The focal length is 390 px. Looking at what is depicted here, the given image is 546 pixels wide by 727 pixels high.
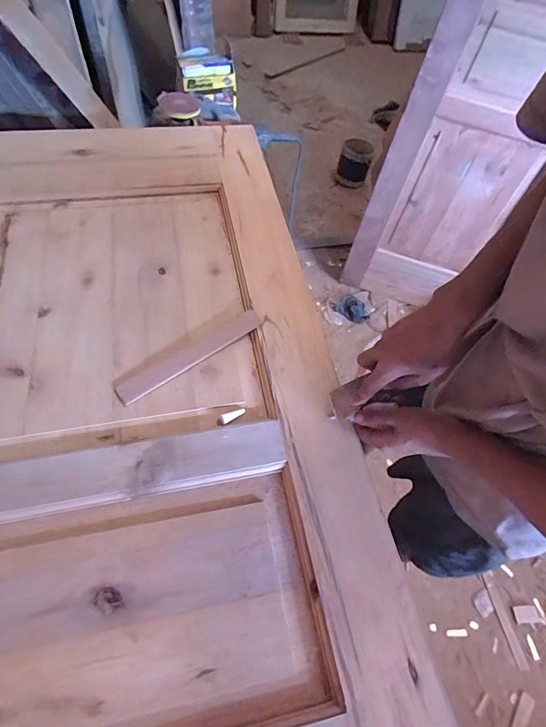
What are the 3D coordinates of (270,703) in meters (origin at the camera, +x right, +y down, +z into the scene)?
(-0.003, 0.330, 0.385)

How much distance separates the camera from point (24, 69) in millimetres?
921

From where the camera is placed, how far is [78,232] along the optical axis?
69.3cm

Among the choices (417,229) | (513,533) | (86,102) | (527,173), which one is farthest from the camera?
(417,229)

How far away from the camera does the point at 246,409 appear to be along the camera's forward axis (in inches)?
21.27

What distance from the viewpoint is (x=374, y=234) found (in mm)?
1602

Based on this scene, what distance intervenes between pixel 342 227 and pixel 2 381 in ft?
6.400

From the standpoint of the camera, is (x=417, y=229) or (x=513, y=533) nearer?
(x=513, y=533)

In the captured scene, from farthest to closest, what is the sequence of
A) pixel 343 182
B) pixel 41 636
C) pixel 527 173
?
pixel 343 182 → pixel 527 173 → pixel 41 636

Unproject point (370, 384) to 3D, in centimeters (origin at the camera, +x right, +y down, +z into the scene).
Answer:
(11.8, 2.3, 47.5)

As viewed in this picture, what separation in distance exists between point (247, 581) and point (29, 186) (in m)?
0.789

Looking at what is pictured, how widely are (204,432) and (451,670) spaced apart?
1.105m

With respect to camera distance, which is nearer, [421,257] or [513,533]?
[513,533]

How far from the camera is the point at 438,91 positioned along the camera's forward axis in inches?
49.30

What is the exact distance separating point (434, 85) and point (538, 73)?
0.940 ft

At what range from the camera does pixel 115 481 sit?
0.468m

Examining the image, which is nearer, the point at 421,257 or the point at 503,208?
the point at 503,208

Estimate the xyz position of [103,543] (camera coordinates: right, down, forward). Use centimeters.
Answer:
(-19.3, 20.2, 44.2)

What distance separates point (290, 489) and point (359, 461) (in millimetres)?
104

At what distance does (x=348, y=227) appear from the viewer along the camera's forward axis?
85.81 inches

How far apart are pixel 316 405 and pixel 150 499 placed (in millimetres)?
249

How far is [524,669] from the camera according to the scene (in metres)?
1.124

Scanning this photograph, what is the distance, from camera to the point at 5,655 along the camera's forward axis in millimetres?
384
